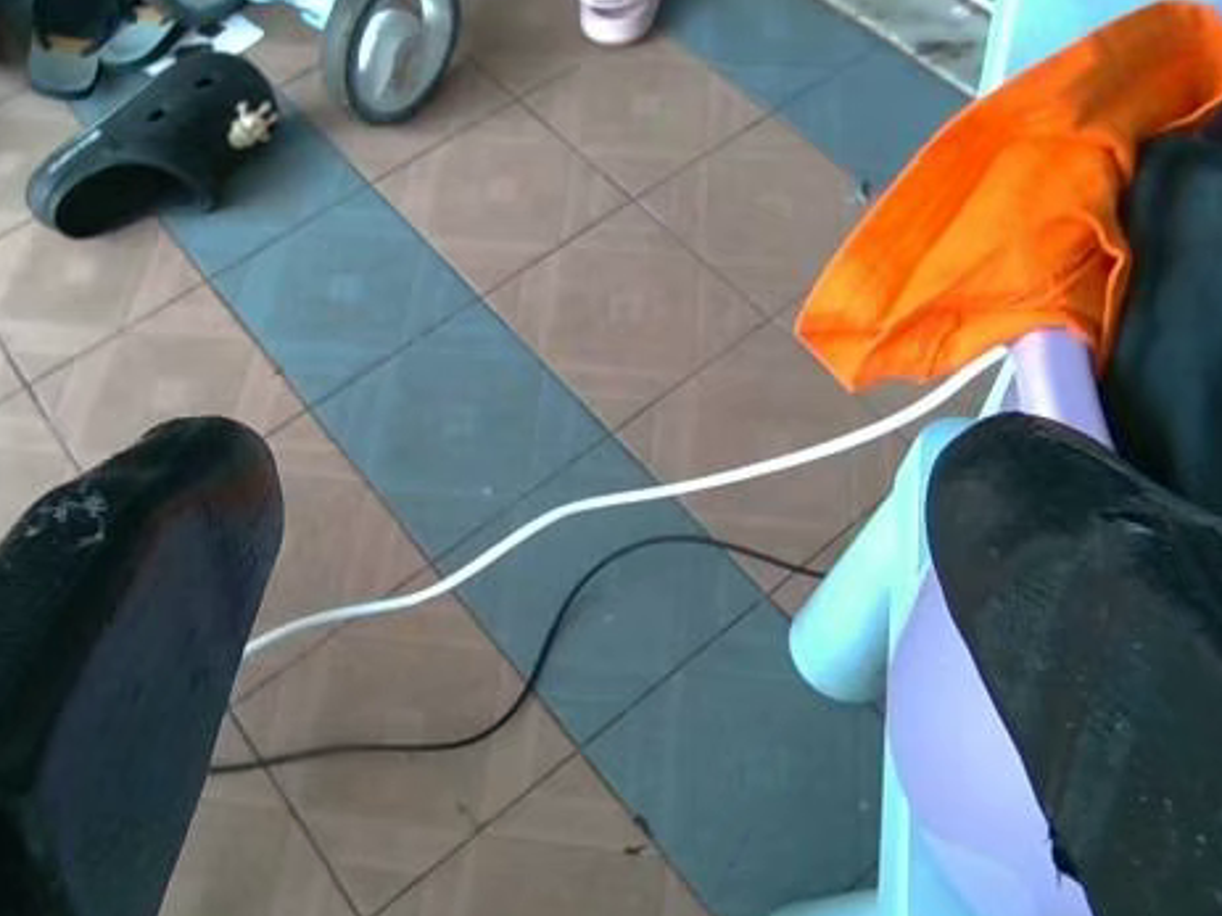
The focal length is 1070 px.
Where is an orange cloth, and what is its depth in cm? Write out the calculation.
Location: (1017, 207)
Opposite edges: (901, 381), (1217, 12)
Apparent size = sqrt((1217 - 901)^2 + (381 - 12)^2) = 486 px
Real size: about 12.3 cm
Distance = focal length * real size / apparent size = 1070 * 12.3 / 486 = 27.1 cm
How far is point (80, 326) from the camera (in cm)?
103.5
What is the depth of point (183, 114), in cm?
104.5
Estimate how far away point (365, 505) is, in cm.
93.5
